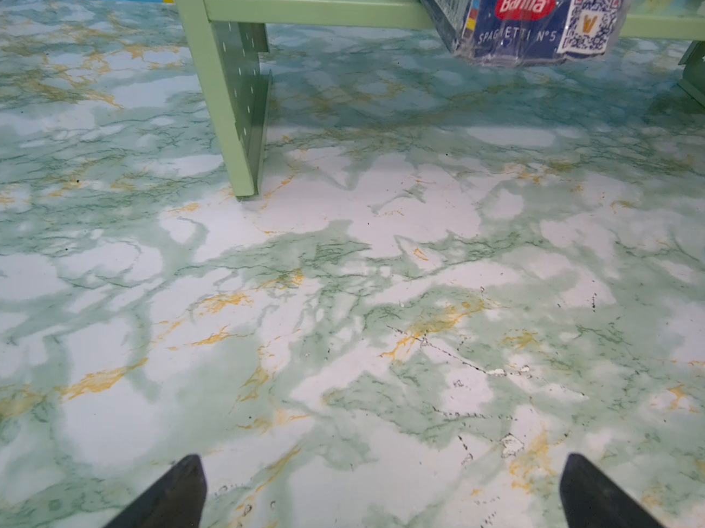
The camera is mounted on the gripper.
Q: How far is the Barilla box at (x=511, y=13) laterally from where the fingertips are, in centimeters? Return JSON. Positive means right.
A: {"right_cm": 4.8}
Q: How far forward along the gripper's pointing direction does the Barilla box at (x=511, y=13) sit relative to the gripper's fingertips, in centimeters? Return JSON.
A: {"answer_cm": 9.3}
